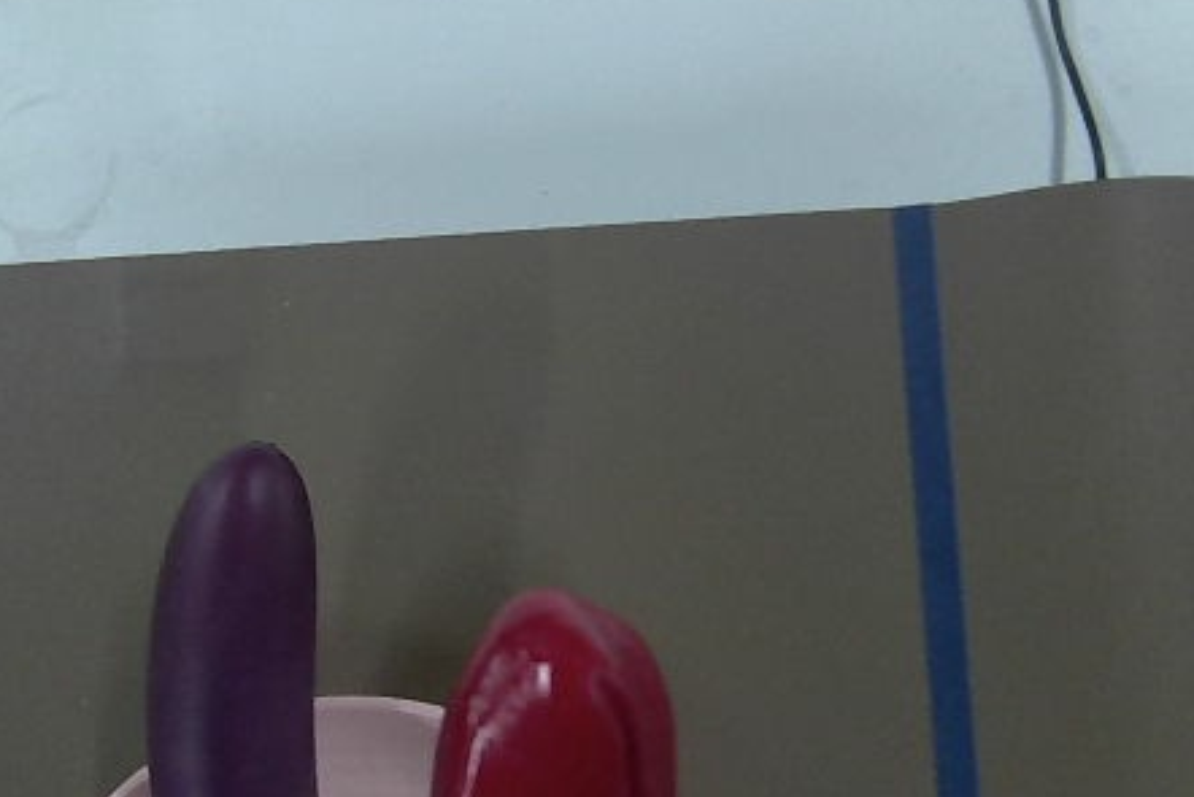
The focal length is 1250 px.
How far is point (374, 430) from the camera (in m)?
0.37
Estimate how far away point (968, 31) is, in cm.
44.8
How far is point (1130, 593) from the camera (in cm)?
32.4
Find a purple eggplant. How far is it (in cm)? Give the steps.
Pixel: (236, 593)
Edge pixels: (153, 787), (314, 773)
Span in the image = √((314 − 153)² + (787 − 773)²) = 162 px
Real span ≈ 3.8 cm
Distance = focal length × real span / span in the image = 1250 × 3.8 / 162 = 29.3 cm
